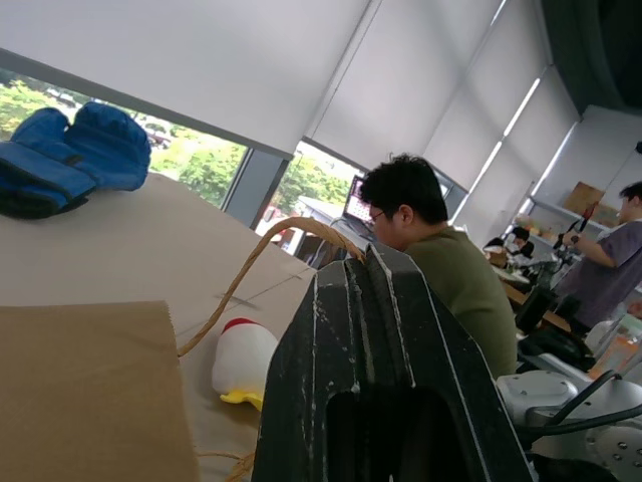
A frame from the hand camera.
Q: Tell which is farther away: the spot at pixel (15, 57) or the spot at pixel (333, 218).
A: the spot at pixel (333, 218)
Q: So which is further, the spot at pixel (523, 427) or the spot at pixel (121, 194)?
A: the spot at pixel (121, 194)
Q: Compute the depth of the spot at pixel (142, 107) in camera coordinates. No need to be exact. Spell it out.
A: nine hundred fifty-four millimetres
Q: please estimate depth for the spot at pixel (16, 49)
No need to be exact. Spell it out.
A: six hundred seventy-two millimetres
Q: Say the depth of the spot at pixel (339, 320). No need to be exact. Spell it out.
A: sixty-seven millimetres
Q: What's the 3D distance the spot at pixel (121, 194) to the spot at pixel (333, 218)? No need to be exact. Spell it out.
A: one thousand two hundred one millimetres
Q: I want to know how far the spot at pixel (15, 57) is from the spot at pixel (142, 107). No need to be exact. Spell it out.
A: three hundred four millimetres
